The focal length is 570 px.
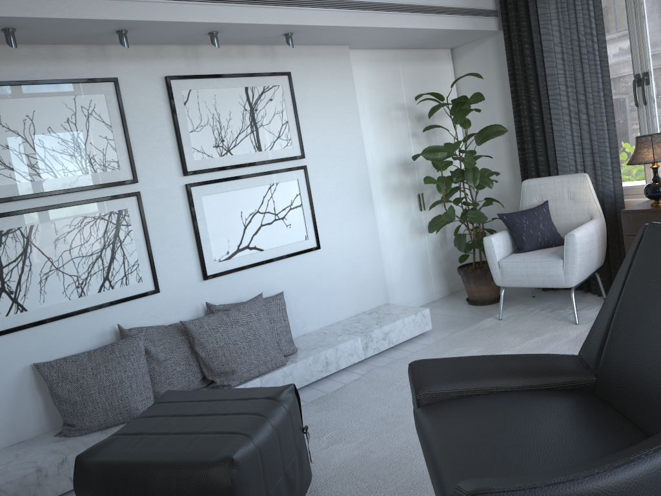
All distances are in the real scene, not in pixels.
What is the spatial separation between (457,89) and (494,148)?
575 millimetres

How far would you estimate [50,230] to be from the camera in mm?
2610

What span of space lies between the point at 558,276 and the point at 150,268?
2.27 metres

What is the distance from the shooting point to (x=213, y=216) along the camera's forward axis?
3.11 metres

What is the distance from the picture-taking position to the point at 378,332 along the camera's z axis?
332 cm

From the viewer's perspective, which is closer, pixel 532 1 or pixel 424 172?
pixel 532 1

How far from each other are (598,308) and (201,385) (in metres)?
2.39

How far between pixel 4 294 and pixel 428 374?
1.87 meters

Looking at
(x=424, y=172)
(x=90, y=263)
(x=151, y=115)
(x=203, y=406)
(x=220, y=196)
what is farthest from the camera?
(x=424, y=172)

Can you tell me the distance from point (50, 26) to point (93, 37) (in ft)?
0.91

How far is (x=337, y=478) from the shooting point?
2072 millimetres

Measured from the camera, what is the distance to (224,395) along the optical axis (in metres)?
2.06

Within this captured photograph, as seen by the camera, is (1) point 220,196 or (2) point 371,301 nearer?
(1) point 220,196

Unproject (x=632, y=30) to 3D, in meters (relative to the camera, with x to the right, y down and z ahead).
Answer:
(1.83, -1.18, 3.46)

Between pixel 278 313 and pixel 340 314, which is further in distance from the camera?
pixel 340 314

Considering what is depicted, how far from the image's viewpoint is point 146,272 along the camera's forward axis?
2877 mm

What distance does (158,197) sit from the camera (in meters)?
2.94

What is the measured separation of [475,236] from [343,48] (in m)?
1.67

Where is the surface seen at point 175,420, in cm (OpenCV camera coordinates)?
(-52, 65, 190)

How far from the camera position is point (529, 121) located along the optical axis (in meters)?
3.98

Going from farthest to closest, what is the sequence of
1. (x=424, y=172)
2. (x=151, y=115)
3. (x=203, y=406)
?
(x=424, y=172) → (x=151, y=115) → (x=203, y=406)

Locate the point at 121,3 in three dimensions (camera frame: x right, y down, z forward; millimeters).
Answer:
(-901, -953, 2461)

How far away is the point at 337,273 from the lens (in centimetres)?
364
